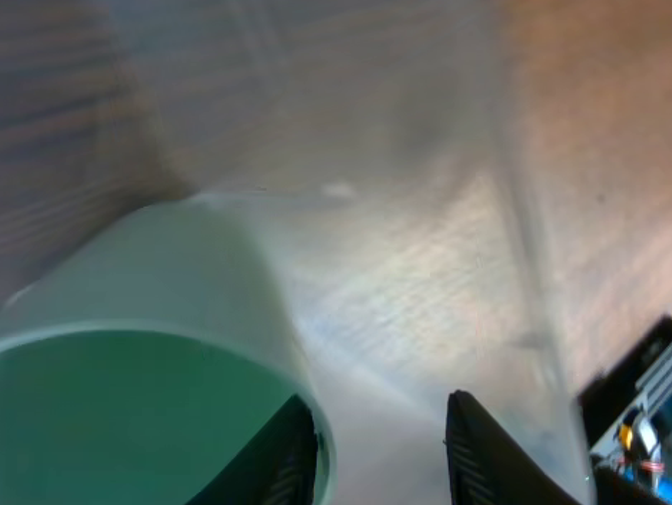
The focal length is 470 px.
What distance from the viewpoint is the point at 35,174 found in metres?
0.156

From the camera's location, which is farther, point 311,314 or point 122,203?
point 311,314

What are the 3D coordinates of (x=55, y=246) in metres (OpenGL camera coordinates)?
(-0.092, 0.002, -0.163)

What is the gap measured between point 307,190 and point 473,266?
11.6 cm

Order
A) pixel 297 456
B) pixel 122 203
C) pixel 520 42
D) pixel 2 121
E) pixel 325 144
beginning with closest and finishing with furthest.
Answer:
1. pixel 297 456
2. pixel 2 121
3. pixel 122 203
4. pixel 325 144
5. pixel 520 42

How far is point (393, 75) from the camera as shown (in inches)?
8.29

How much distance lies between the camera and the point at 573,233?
307 millimetres

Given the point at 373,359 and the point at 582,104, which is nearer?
the point at 373,359

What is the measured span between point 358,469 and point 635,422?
0.847 feet

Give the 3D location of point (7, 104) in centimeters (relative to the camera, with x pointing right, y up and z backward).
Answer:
(-9.7, 4.4, -14.9)

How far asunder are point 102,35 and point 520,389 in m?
0.307

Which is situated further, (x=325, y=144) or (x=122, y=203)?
(x=325, y=144)

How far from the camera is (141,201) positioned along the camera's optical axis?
172 mm

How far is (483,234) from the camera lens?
26.2 cm

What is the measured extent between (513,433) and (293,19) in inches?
11.78

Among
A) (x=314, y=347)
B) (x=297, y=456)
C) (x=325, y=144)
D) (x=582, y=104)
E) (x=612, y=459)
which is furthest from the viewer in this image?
(x=612, y=459)

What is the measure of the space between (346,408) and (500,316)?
0.382 ft

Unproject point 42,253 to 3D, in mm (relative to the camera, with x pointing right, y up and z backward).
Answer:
(-95, 0, -161)

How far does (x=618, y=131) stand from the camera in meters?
0.308

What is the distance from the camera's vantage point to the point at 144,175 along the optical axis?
0.171 m

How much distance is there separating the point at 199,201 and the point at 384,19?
0.368ft

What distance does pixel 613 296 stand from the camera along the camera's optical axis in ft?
1.163

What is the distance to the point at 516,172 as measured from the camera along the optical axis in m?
0.265
